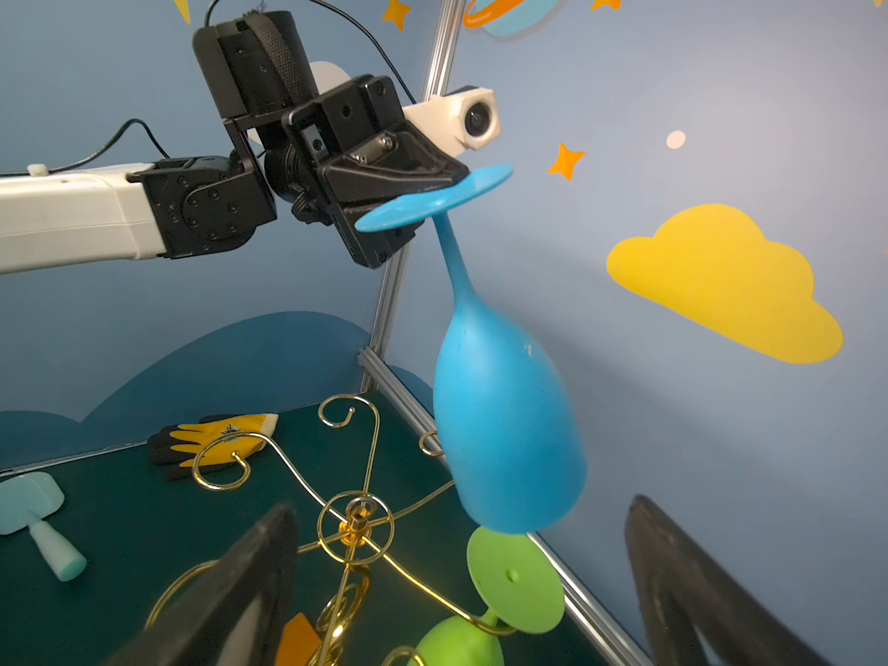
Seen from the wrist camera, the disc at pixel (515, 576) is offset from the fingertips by 0.046 m right.
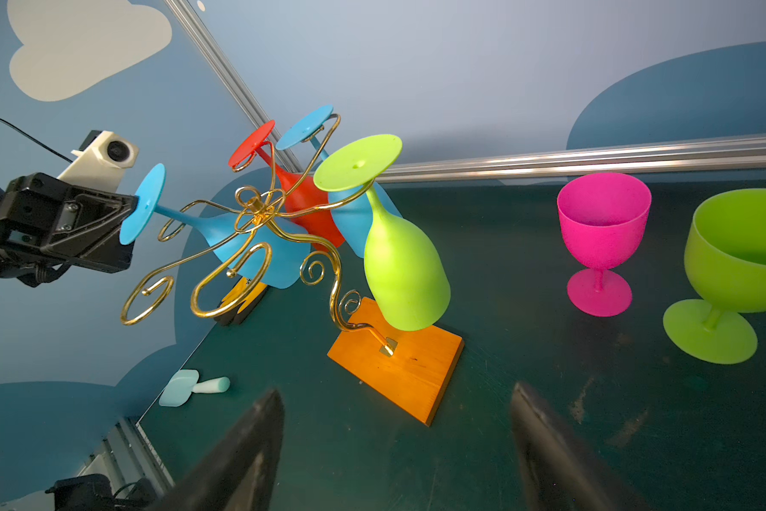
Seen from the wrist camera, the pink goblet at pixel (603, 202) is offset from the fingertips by 0.263 m right.
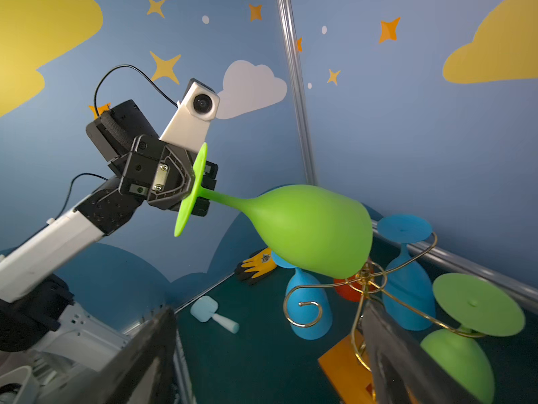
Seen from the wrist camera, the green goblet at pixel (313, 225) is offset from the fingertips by 0.045 m right.
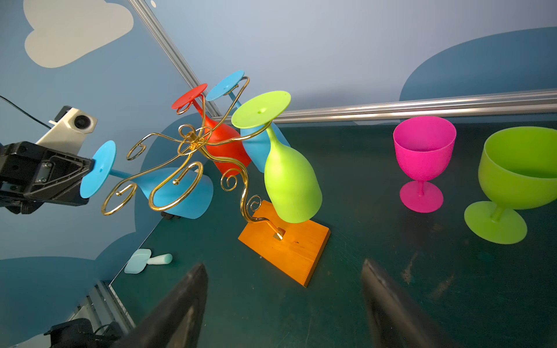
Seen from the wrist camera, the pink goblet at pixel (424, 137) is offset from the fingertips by 0.267 m right.
